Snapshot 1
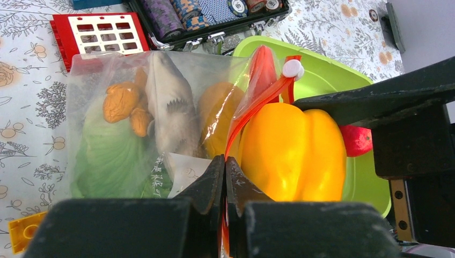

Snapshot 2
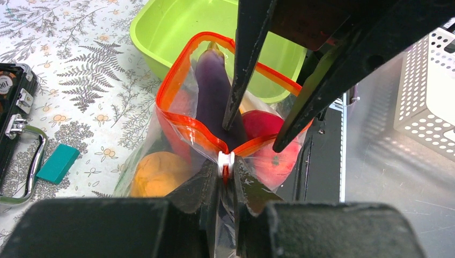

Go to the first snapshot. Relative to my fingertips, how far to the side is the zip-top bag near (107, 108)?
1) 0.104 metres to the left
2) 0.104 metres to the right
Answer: 1)
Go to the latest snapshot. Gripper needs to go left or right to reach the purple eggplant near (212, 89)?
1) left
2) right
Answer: 1)
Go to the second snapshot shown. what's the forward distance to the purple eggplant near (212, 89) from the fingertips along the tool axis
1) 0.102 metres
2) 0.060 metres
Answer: 2)
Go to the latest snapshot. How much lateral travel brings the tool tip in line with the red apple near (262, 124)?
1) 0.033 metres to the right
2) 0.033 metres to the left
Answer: 1)
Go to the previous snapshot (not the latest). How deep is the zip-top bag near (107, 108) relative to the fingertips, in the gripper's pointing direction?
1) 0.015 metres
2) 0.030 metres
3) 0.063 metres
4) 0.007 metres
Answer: 3)
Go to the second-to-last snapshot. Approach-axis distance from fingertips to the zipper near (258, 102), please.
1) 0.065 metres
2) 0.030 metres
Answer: 2)
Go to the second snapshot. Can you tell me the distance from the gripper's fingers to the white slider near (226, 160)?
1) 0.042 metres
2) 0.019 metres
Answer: 2)
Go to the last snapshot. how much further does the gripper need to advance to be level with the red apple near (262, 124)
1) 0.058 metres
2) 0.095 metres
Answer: 1)
